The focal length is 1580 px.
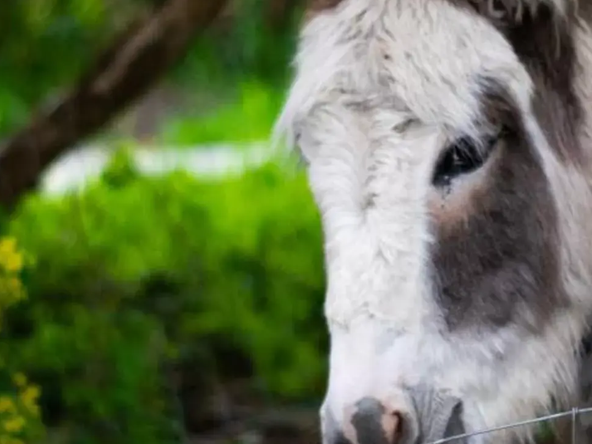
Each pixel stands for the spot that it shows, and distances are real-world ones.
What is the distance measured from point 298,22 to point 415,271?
9.93 m

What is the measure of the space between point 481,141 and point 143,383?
10.3ft

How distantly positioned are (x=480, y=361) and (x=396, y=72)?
50 centimetres

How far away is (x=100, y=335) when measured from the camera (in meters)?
5.85

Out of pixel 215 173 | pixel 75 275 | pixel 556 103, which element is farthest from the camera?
pixel 215 173

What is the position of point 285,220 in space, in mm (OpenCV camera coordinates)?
(-47, -7, 7732)

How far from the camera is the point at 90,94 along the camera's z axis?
5.21 m

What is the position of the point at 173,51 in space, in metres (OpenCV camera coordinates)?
(-0.39, -0.55, 5.17)

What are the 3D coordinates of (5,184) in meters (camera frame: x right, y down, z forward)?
(-0.90, -0.12, 5.12)

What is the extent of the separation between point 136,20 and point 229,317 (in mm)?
1342

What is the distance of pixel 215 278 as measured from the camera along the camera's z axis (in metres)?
6.96

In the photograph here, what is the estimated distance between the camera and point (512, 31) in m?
2.74

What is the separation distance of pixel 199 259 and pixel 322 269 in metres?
0.59

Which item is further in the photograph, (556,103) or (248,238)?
(248,238)

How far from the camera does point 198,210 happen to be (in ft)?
25.3

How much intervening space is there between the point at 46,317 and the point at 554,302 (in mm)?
3915

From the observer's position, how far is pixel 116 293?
6.67m

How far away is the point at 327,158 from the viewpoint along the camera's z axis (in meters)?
2.65

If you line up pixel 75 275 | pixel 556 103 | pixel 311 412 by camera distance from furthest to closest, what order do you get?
pixel 75 275, pixel 311 412, pixel 556 103

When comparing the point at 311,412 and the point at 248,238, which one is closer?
the point at 311,412

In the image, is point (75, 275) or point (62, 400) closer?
point (62, 400)

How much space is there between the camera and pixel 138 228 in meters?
7.74

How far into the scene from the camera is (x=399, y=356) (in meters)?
2.51
